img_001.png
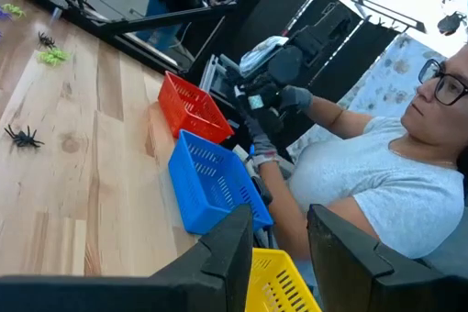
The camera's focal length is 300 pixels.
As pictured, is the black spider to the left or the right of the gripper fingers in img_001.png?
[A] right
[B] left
B
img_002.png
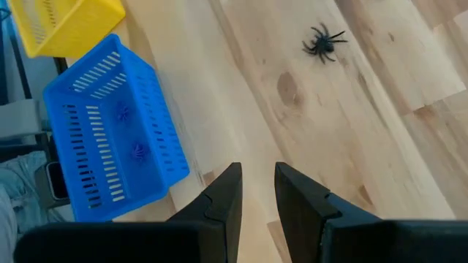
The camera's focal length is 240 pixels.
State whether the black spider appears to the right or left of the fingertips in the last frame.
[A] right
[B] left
A
